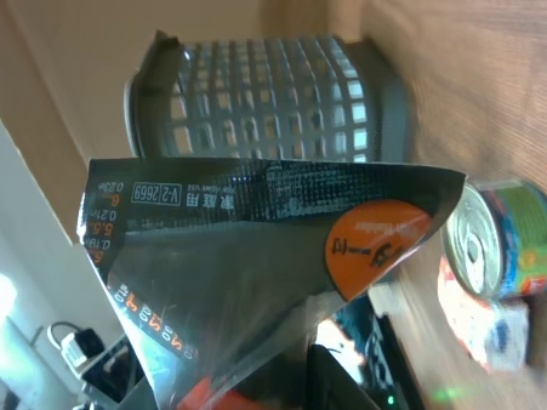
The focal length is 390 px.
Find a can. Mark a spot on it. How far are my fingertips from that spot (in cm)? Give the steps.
Where the fingertips would meet: pixel (250, 361), depth ≈ 9.5 cm
Can: pixel (501, 231), depth ≈ 21.4 cm
Forward = object depth − fingertip depth = 21.4 − 9.5 = 11.9 cm
Right of the fingertips ≈ 13.7 cm
Down from the fingertips ≈ -2.7 cm
Total distance = √(forward² + right² + down²) = √(11.9² + 13.7² + (-2.7)²) = 18.3 cm
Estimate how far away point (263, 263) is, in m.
0.073
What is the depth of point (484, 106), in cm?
26.0
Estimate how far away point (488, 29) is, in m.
0.242
